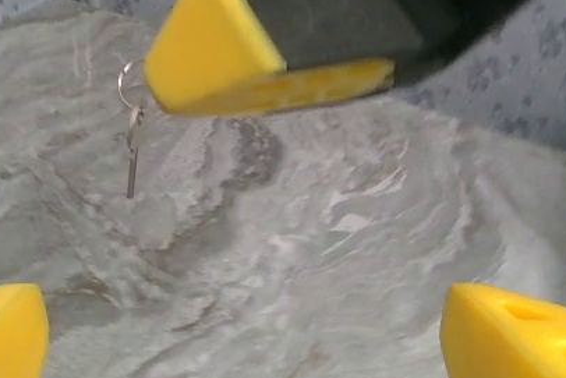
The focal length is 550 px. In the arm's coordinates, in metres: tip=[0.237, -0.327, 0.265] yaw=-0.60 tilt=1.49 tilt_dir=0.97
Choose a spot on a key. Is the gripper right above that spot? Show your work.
Key: at (133, 148)
Going straight down, the gripper lands: below the image
Gap right in the image ~ -0.074 m
Gap up in the image ~ 0.344 m
Image right, in the arm's axes = (cos(yaw), sin(yaw)) = (cos(-0.60), sin(-0.60)) = (0.825, -0.565)
Image up, in the arm's axes = (-sin(yaw), cos(yaw)) = (0.565, 0.825)
Move = gap right * image right + gap up * image up = -0.074 * (0.825, -0.565) + 0.344 * (0.565, 0.825) = (0.133, 0.326) m
New position = tip + move = (0.237, -0.327) + (0.133, 0.326) = (0.370, -0.001) m
Length of the move = sqrt(0.133**2 + 0.326**2) = 0.352 m
Lined up (within 0.02 m)? 0.352 >= 0.02, so no
